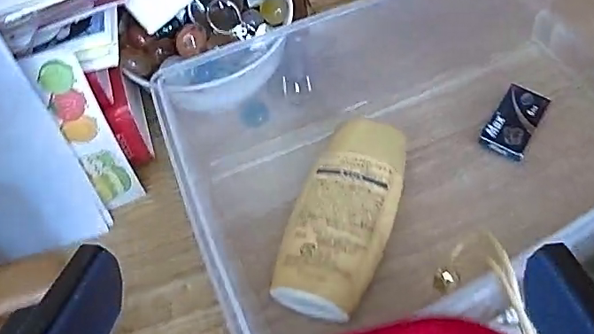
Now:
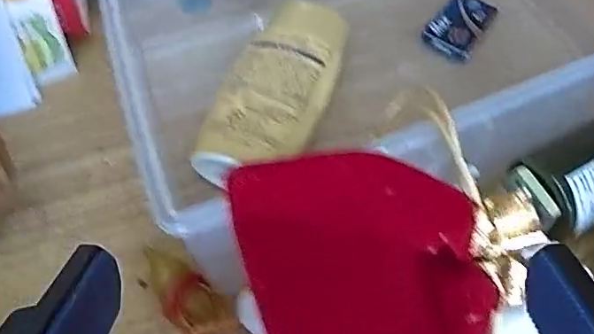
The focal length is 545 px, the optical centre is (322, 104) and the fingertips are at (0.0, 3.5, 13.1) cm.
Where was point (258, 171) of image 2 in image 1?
out of view
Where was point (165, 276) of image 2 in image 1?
out of view
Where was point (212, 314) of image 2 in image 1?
out of view
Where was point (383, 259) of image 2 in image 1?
out of view
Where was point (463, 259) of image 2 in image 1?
out of view
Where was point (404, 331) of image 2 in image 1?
out of view
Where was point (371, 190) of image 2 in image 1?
out of view
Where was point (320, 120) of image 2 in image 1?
[386, 242]
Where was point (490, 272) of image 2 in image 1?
out of view
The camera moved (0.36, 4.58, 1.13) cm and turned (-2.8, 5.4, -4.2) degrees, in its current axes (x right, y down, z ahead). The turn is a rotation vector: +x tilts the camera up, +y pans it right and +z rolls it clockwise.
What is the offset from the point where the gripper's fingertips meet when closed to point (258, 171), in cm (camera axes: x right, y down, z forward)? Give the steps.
Match in image 1: out of view, so can't triangulate
Depth by eye ≈ 13.9 cm
Right of the camera = (x - centre x) × depth / focal length = (258 - 322) × 13.9 / 545 = -1.6 cm
Down from the camera = (y - centre y) × depth / focal length = (171 - 104) × 13.9 / 545 = 1.7 cm
Offset = (right, down, depth) - fingertips = (-1.6, 1.7, 13.9) - (0.0, 3.5, 13.1) = (-1.6, -1.8, 0.8) cm
Between the fingers? maybe
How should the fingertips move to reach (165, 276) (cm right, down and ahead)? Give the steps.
Match in image 1: out of view, so can't triangulate
Depth by eye ≈ 19.5 cm
Right of the camera ≈ -6.0 cm
Down from the camera ≈ 6.6 cm
Offset = (right, down, depth) - fingertips = (-6.0, 6.6, 19.5) - (0.0, 3.5, 13.1) = (-6.0, 3.1, 6.4) cm
Between the fingers? no
